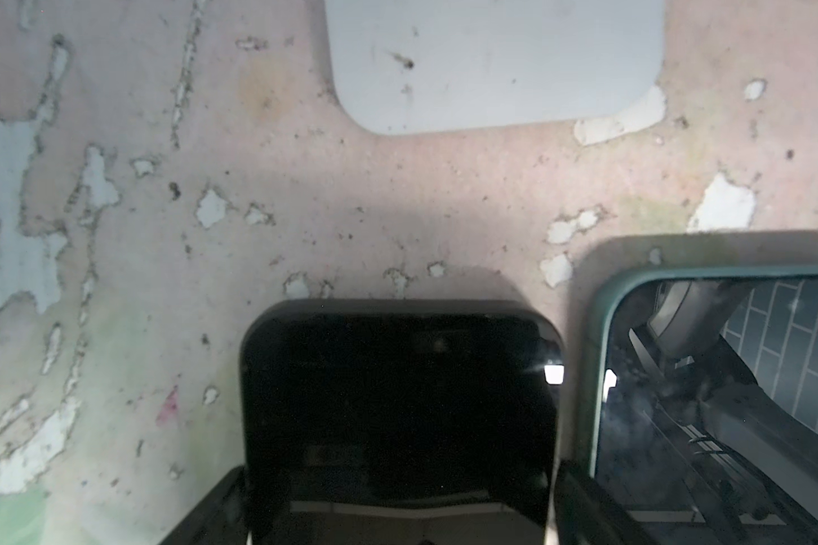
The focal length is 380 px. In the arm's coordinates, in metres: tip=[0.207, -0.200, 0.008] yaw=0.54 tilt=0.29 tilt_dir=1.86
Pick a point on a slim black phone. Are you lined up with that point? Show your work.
Slim black phone: pixel (402, 405)
Where the gripper would land: (397, 480)
Error right in the picture ~ 0.001 m
Error up in the picture ~ 0.023 m
Picture right, in the arm's axes = (cos(yaw), sin(yaw)) = (cos(0.54), sin(0.54)) = (0.858, 0.514)
Picture up, in the arm's axes = (-sin(yaw), cos(yaw)) = (-0.514, 0.858)
Move = error right * picture right + error up * picture up = 0.001 * (0.858, 0.514) + 0.023 * (-0.514, 0.858) = (-0.011, 0.020) m
Goal = tip + move = (0.207, -0.200) + (-0.011, 0.020) = (0.196, -0.180) m
Distance to move = sqrt((-0.011)**2 + 0.020**2) = 0.023 m
Lined up (within 0.02 m)? 0.023 >= 0.02, so no
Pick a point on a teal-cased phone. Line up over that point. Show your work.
Teal-cased phone: pixel (752, 405)
Where the gripper would land: (397, 480)
Error right in the picture ~ 0.087 m
Error up in the picture ~ 0.018 m
Picture right, in the arm's axes = (cos(yaw), sin(yaw)) = (cos(0.54), sin(0.54)) = (0.858, 0.514)
Picture up, in the arm's axes = (-sin(yaw), cos(yaw)) = (-0.514, 0.858)
Move = error right * picture right + error up * picture up = 0.087 * (0.858, 0.514) + 0.018 * (-0.514, 0.858) = (0.065, 0.060) m
Goal = tip + move = (0.207, -0.200) + (0.065, 0.060) = (0.272, -0.140) m
Distance to move = sqrt(0.065**2 + 0.060**2) = 0.088 m
Lined up already (within 0.02 m)? 0.088 >= 0.02, so no
